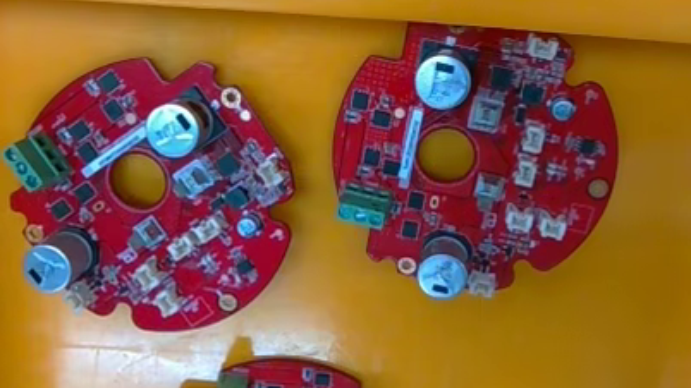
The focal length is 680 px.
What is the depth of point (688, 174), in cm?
23.2
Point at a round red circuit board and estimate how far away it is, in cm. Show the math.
Location: (542, 165)
Opposite edges: (333, 151), (616, 171)
Apparent size = sqrt((616 - 333)^2 + (171 - 151)^2) = 284 px
Real size ≈ 9.1 cm
Depth = focal length * real size / apparent size = 680 * 9.1 / 284 = 21.8 cm
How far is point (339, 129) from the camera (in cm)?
22.1
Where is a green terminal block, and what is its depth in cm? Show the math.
Location: (365, 208)
Opposite edges: (340, 201), (390, 212)
Apparent size = sqrt((390 - 340)^2 + (212 - 201)^2) = 51 px
Real size ≈ 1.7 cm
Depth = focal length * real size / apparent size = 680 * 1.7 / 51 = 22.7 cm
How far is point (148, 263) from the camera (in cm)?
22.3
